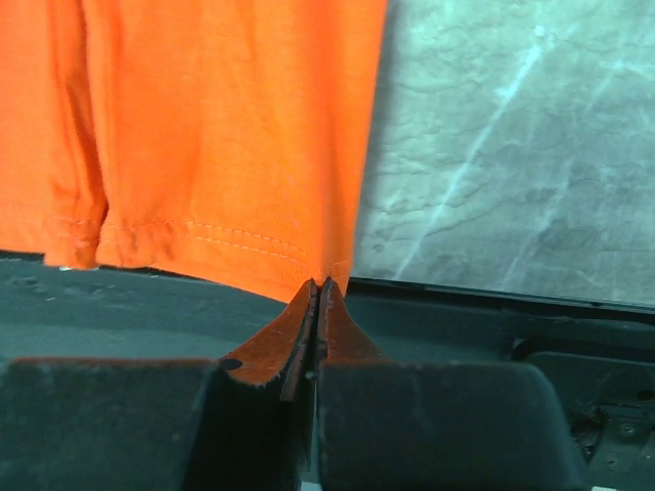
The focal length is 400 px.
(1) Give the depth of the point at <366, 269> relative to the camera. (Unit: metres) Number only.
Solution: 0.162
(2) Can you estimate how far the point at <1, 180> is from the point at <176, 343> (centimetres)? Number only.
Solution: 9.9
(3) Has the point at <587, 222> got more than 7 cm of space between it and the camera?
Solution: yes
